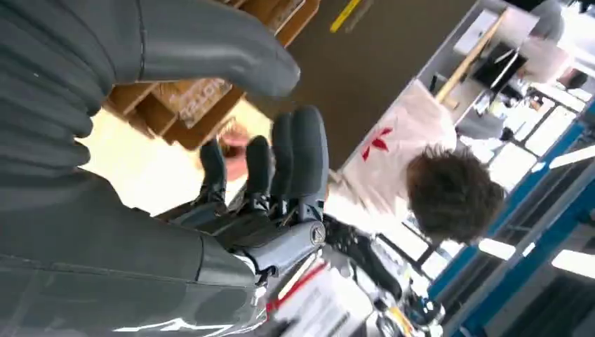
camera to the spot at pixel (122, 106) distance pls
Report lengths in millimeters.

237 mm

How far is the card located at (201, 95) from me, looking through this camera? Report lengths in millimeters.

262 mm

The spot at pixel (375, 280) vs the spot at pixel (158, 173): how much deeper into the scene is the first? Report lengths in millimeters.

1327 mm

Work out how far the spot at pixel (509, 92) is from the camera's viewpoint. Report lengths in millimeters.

2648 mm

